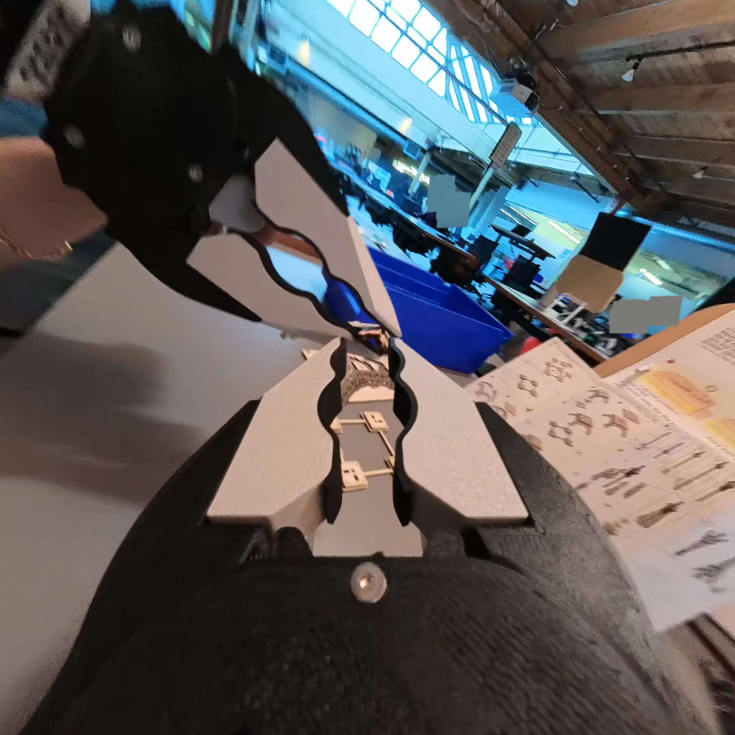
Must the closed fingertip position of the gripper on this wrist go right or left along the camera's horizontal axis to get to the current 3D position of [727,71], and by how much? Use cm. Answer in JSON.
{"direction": "right", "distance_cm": 378.4}

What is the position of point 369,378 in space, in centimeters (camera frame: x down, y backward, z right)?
(1.0, -29.5, 0.2)

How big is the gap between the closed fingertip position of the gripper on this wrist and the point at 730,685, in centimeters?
40.9

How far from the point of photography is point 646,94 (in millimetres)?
4017

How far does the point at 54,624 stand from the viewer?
129mm

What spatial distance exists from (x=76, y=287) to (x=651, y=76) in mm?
6246

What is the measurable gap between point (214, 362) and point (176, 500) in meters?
0.25

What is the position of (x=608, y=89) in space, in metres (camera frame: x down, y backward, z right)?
(-3.929, -4.350, 3.405)

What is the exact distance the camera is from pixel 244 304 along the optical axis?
0.15 metres

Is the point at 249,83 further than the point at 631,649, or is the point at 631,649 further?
the point at 249,83

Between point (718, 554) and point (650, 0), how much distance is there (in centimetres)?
525.1

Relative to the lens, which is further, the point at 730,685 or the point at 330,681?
the point at 730,685

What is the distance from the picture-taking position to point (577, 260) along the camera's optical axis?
180.8cm

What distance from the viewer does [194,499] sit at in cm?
6.6

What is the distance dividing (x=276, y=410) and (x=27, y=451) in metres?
0.18

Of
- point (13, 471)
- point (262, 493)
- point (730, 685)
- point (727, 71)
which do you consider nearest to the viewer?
point (262, 493)

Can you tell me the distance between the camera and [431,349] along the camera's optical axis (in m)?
0.50

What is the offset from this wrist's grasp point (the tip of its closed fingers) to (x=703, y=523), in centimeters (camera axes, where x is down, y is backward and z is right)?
(15.7, -12.9, 30.6)

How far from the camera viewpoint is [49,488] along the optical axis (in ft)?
0.53

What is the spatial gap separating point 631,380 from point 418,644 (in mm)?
503

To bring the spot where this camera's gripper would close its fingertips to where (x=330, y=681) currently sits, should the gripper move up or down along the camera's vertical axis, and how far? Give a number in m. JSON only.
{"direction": "down", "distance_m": 0.055}

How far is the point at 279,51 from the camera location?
16.179 ft

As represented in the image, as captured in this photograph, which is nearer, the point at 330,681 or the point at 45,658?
the point at 330,681

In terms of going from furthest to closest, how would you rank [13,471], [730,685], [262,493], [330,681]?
[730,685] > [13,471] > [262,493] > [330,681]

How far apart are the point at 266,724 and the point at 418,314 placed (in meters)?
0.43

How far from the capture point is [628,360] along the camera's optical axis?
0.43 m

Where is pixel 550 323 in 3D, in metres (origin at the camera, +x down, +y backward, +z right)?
(-0.249, -1.754, 1.042)
